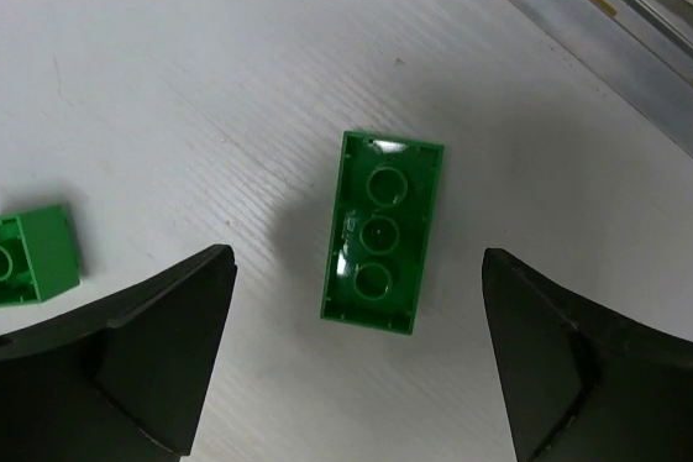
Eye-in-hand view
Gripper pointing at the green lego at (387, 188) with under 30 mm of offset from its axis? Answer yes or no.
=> Yes
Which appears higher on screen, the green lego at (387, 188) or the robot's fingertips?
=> The green lego at (387, 188) is higher in the photo.
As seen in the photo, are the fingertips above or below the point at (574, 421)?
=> In the photo, the fingertips are above the point at (574, 421).
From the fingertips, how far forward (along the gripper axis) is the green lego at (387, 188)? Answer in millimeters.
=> About 24 mm, forward only.
